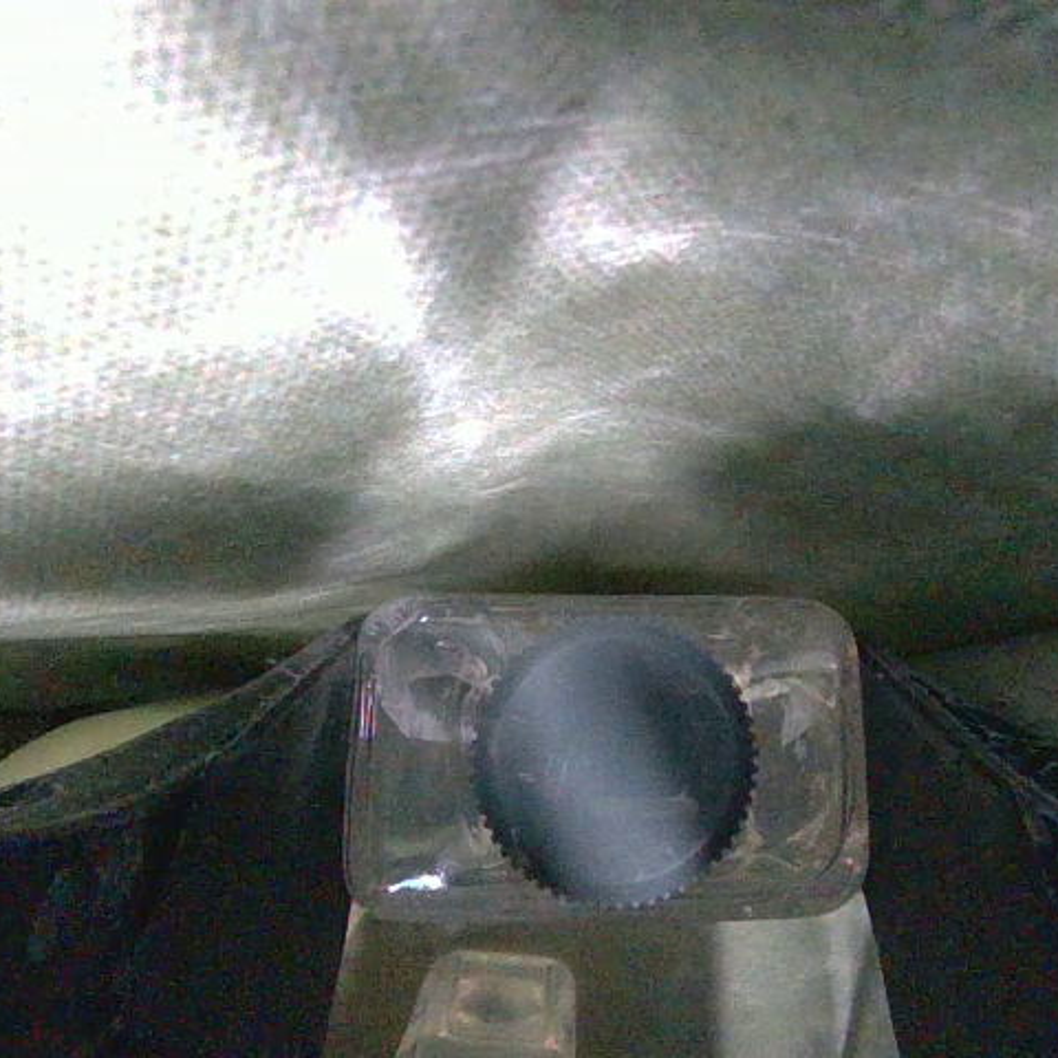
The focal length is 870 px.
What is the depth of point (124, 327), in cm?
7.9
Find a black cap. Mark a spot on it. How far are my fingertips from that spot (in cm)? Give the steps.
Where the fingertips would meet: pixel (632, 643), depth ≈ 14.9 cm
Black cap: pixel (616, 750), depth ≈ 9.6 cm
Ahead = object depth − fingertip depth = 9.6 − 14.9 = -5.3 cm
Right of the fingertips ≈ -0.2 cm
Down from the fingertips ≈ 0.5 cm
Straight-line distance = √(ahead² + right² + down²) = √((-5.3)² + (-0.2)² + 0.5²) = 5.3 cm
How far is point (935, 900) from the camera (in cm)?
9.6
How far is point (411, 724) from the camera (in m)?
0.11
